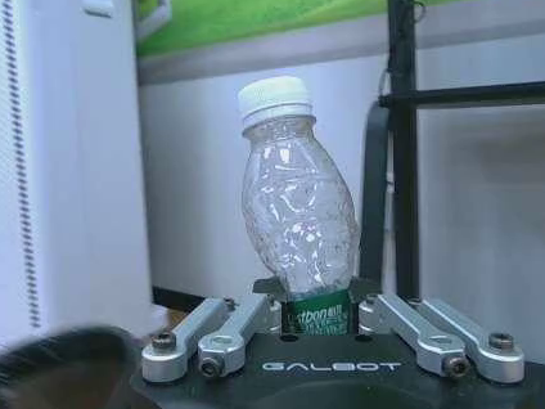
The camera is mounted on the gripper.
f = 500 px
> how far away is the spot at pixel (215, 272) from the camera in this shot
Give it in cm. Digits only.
143.0
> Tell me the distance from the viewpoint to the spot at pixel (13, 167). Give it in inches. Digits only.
38.6
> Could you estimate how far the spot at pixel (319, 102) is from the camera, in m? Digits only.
1.106
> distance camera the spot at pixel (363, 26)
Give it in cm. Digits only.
105.2
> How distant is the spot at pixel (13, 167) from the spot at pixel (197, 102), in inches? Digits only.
21.0
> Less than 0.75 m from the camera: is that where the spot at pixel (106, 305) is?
Nope
